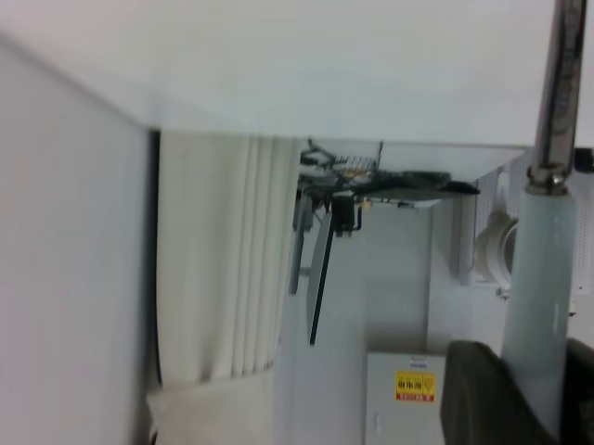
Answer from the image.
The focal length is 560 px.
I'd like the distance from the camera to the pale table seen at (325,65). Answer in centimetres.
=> Along the camera's viewing axis, the pale table seen at (325,65) is 42.0 cm out.
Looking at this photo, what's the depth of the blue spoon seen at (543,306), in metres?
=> Measured from the camera, the blue spoon seen at (543,306) is 0.113 m away.
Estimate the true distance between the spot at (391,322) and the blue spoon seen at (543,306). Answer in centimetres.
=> Going straight from the spot at (391,322) to the blue spoon seen at (543,306) covers 239.9 cm.
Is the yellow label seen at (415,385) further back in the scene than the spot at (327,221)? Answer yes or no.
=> Yes
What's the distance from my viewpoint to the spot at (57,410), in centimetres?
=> The spot at (57,410) appears at a camera distance of 52.2 cm.
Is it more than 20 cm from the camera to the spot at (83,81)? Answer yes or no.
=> Yes
